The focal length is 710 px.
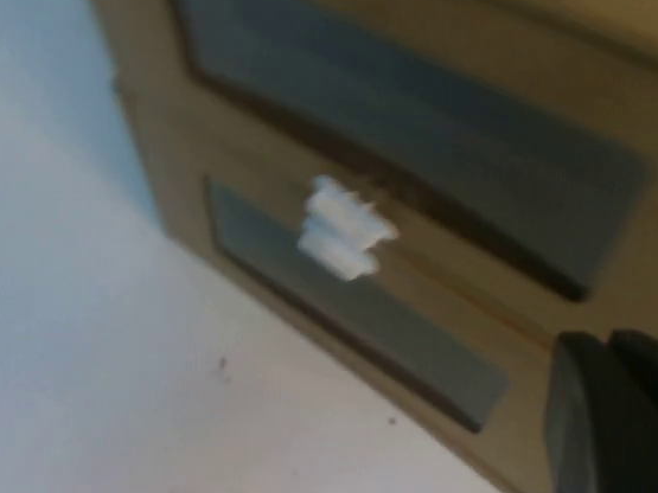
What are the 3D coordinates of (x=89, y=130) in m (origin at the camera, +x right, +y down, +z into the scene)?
(-0.175, -0.085, 0.528)

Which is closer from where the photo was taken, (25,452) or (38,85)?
(25,452)

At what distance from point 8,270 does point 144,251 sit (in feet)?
0.275

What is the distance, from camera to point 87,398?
1.341ft

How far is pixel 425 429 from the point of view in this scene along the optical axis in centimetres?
39.5

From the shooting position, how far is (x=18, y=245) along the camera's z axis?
1.536 ft

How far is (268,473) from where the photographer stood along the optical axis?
1.265 feet

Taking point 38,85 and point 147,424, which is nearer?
point 147,424

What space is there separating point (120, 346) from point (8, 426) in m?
0.072

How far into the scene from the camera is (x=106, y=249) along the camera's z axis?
467mm

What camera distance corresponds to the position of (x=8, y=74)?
0.560m

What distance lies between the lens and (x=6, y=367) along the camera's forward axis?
16.48 inches

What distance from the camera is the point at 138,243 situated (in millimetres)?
470

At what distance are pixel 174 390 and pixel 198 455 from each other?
1.65 inches

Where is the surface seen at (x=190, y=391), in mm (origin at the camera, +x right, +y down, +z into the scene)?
(-80, 84, 412)

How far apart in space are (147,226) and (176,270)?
0.042 m

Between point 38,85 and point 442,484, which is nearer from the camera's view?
point 442,484

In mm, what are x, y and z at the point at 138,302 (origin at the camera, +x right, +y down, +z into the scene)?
(-118, 35, 444)

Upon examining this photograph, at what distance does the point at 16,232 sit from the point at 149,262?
9.3 cm

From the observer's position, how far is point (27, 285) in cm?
45.1

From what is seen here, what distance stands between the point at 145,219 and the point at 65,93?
144 millimetres
